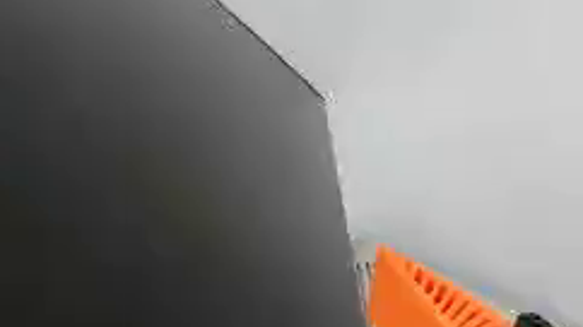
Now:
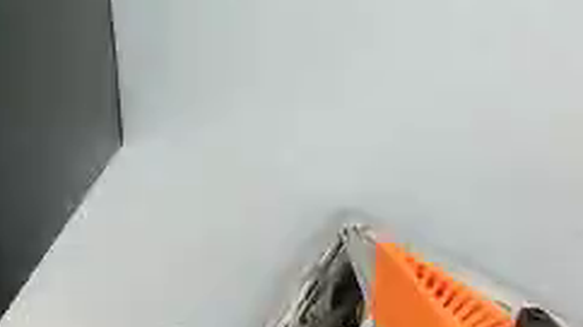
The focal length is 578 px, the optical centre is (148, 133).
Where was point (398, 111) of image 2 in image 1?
[410, 149]
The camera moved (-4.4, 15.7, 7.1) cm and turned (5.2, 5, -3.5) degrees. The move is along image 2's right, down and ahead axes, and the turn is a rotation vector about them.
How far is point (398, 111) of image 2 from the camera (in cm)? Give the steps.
In image 1: (410, 149)
Lens distortion: small
With the camera's turn undone = (410, 149) rotated by (-5.2, -5, 3.5) degrees = (350, 214)
Parallax in y = 214 - 111 = 103 px
Pixels from centre = 214 - 133 = 81 px
Depth = (focal length × move down - pixels from centre × move ahead) / parallax = (578 × 15.7 - 81 × 7.1) / 103 = (9074.6 - 575.1) / 103 = 8499.5 / 103 = 82.5 cm
